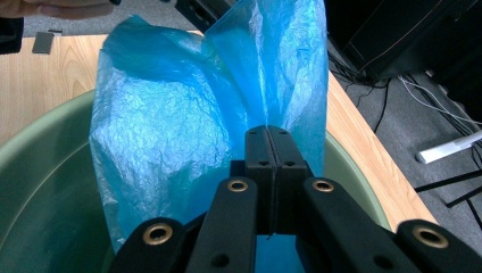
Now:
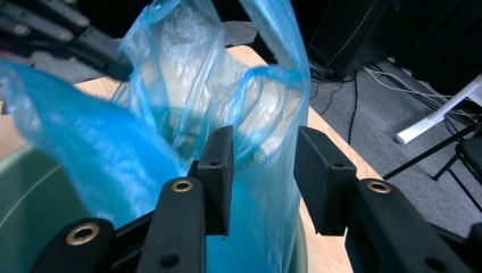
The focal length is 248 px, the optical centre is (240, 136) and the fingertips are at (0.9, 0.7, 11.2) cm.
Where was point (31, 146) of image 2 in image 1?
[87, 100]
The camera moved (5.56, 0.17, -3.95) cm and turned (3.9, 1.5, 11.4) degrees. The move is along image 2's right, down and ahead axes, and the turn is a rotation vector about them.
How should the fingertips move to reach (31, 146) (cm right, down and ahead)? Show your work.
Same point in image 1: (87, 100)
Lens distortion: small
Corrected for the turn = (87, 100) rotated by (-3.9, -1.5, -11.4) degrees = (76, 148)
Shift in x = 76 - 31 = 45 px
Pixels from centre = 76 - 240 = -164 px
Depth = (focal length * move right - pixels from centre * move ahead) / shift = (248 * 5.56 - (-164) * (-3.95)) / 45 = (1378.88 - 647.8) / 45 = 731.08 / 45 = 16.2 cm
Right of the camera ≈ -13.8 cm
Down from the camera ≈ 0.7 cm
Offset = (right, down, depth) - fingertips = (-13.8, 0.7, 16.2) - (0.9, 0.7, 11.2) = (-14.7, 0.0, 5.0) cm
Between the fingers? no
